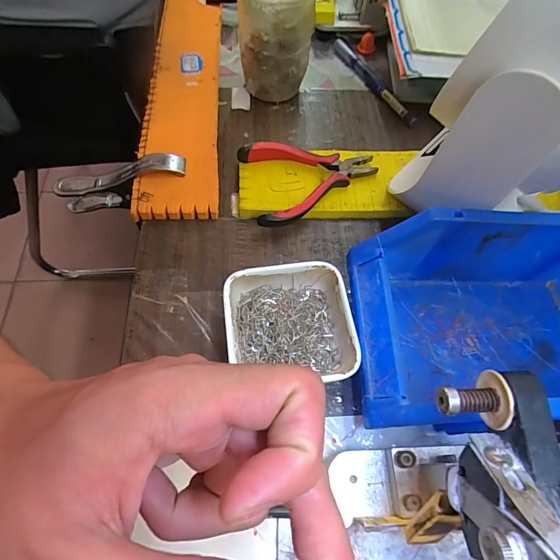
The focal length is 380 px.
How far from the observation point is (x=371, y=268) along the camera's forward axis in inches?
9.83

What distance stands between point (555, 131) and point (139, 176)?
0.923 ft

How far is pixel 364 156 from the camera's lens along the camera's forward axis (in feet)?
1.071

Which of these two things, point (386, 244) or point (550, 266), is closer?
point (386, 244)

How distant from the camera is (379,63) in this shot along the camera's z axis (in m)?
0.411

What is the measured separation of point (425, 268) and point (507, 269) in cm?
6.3

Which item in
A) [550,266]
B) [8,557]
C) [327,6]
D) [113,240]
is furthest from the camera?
[113,240]

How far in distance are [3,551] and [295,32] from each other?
0.358 meters

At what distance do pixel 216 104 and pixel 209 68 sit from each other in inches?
2.24

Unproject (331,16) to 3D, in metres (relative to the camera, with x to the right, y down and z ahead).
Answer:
(0.055, -0.282, 0.403)

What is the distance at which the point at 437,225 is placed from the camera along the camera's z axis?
0.227 metres

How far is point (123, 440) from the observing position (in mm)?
94

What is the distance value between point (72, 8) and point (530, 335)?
2.163ft

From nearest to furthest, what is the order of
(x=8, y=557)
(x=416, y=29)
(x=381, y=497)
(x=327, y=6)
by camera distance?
(x=8, y=557) < (x=381, y=497) < (x=416, y=29) < (x=327, y=6)

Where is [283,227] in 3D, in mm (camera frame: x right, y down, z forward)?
(3, -43, 307)

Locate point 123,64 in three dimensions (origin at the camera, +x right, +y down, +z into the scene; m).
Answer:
(-0.214, -0.295, 0.514)

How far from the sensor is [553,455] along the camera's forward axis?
0.383 feet

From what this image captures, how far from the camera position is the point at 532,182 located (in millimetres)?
222

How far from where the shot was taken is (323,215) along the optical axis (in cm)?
31.3

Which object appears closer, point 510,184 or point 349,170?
point 510,184

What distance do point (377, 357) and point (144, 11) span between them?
58.8 cm

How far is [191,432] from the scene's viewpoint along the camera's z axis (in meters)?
0.099

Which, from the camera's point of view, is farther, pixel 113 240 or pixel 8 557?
pixel 113 240
